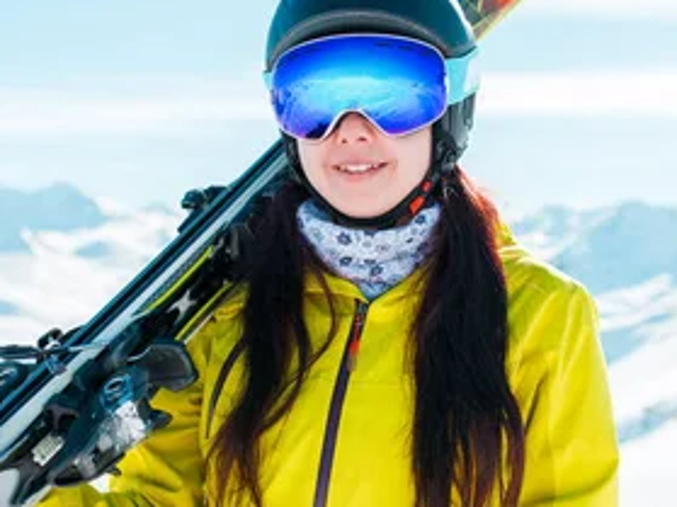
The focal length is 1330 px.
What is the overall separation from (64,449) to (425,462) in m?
0.74

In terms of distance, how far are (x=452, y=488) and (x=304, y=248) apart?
570 millimetres

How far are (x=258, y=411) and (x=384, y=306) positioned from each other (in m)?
0.31

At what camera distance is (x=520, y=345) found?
242cm

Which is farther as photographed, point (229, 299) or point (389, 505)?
point (229, 299)

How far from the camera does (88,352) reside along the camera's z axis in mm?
2777

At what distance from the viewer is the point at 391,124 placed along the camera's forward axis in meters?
2.56

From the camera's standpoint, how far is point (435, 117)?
2.59 meters

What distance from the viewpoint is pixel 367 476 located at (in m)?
2.36

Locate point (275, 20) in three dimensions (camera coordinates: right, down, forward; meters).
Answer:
(-0.13, -0.47, 2.71)

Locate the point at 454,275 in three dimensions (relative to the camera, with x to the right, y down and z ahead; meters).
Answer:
(0.22, 0.04, 2.47)

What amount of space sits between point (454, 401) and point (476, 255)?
30 centimetres

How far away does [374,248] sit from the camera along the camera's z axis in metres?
2.53

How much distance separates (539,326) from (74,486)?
0.96m

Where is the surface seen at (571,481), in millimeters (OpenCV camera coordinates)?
(414, 406, 2339)

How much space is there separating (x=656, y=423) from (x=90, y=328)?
156 ft

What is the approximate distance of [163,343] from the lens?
8.47ft

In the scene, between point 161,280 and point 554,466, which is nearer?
point 554,466

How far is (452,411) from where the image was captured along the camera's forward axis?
235cm

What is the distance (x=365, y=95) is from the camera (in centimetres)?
257
